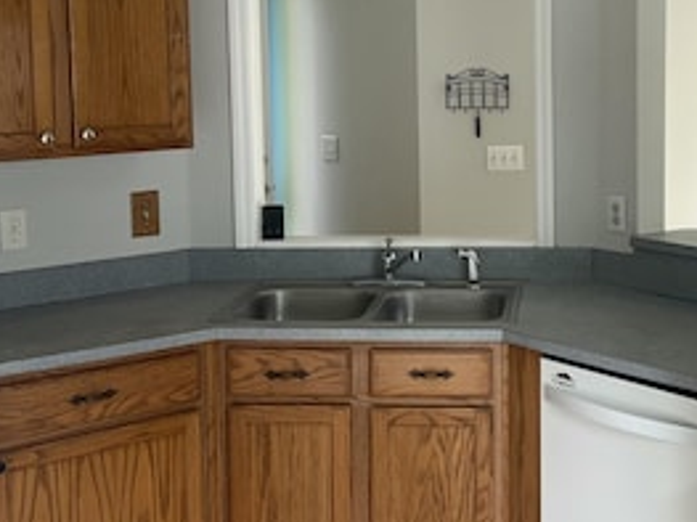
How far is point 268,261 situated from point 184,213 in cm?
30

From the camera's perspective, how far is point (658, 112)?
11.9ft

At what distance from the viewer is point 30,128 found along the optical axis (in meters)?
3.26

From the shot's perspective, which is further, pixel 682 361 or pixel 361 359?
pixel 361 359

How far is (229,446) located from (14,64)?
113cm

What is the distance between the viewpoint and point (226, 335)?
11.0 ft

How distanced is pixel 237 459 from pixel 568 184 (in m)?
1.30

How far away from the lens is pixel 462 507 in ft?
10.9

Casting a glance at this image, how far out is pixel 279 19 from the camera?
13.1 feet

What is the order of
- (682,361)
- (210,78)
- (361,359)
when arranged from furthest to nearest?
(210,78)
(361,359)
(682,361)

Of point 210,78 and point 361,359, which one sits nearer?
point 361,359

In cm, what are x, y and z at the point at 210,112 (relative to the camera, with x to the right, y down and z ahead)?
(-42, -46, 393)

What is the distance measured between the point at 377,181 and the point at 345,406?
1032 millimetres

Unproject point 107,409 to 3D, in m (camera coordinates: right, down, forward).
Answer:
(-0.58, 0.36, 3.22)

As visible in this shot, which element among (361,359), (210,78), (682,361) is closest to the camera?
(682,361)

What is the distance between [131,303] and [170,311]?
0.55ft

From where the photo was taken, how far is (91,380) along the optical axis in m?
3.19

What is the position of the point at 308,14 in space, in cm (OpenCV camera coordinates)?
(-13, -79, 401)

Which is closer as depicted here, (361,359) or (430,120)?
(361,359)

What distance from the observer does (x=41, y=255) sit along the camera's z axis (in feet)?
12.1

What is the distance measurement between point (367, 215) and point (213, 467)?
106cm

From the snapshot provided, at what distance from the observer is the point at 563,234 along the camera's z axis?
152 inches

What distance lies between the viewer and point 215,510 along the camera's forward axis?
345 cm
